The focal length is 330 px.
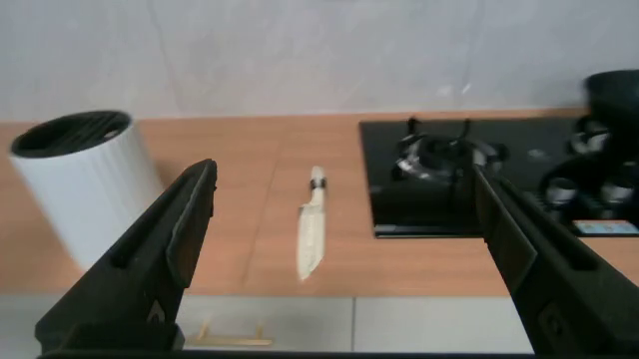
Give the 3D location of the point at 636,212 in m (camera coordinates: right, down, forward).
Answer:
(0.547, 0.058, 0.556)

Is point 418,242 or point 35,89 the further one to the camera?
point 35,89

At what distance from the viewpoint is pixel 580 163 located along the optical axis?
68.7cm

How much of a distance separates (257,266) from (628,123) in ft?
2.309

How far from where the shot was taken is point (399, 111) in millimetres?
958

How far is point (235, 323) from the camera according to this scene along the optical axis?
432mm

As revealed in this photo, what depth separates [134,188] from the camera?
449mm

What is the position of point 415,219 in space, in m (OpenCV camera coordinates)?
(0.171, 0.071, 0.567)

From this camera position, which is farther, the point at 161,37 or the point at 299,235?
the point at 161,37

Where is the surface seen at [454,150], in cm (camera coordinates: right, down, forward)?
(29.9, -6.3, 70.8)

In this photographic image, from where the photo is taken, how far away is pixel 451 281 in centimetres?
46.8

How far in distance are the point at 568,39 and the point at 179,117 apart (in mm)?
1078

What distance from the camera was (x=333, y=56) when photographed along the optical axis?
86.8cm

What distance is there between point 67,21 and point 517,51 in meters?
1.169

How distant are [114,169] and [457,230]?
519 mm

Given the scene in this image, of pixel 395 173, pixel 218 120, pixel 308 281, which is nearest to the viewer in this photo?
pixel 308 281

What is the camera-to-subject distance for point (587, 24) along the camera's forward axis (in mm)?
814

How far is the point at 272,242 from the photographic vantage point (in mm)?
535

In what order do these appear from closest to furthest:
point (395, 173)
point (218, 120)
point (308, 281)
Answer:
point (308, 281), point (395, 173), point (218, 120)

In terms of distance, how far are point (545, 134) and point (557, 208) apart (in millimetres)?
313

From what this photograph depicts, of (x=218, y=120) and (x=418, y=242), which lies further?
(x=218, y=120)

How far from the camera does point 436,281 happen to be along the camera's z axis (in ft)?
1.536

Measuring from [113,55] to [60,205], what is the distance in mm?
655
